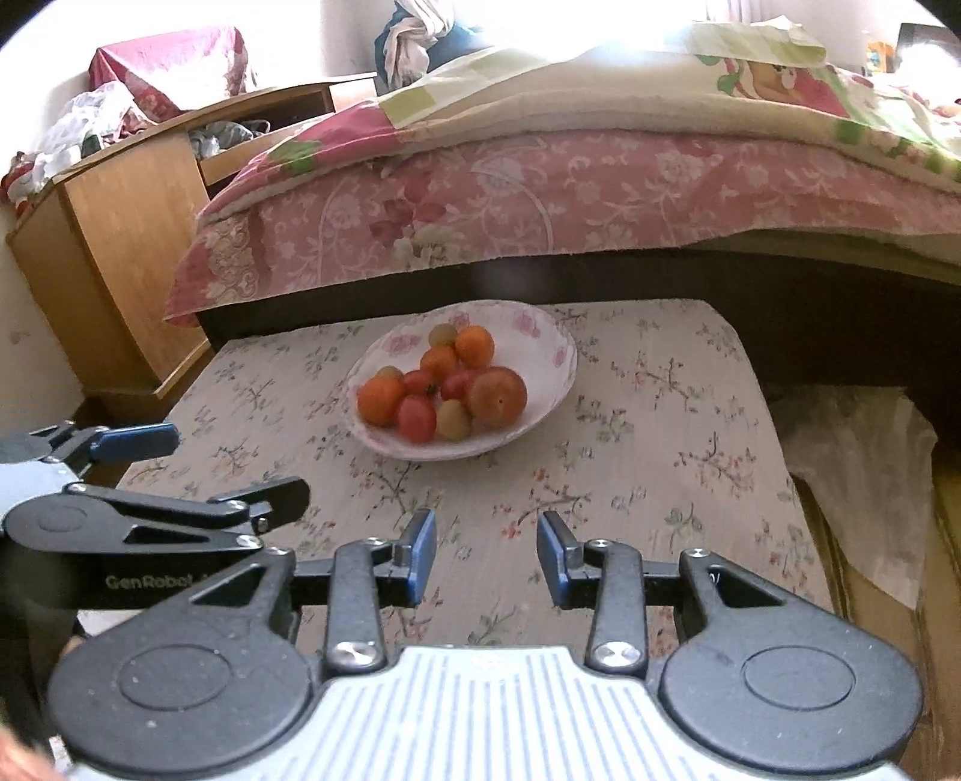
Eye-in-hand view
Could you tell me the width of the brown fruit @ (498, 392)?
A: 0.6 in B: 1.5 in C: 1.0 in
B

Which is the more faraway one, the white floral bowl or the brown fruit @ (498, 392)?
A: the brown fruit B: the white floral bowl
B

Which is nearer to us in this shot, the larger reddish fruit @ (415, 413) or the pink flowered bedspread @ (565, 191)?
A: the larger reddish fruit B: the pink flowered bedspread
A

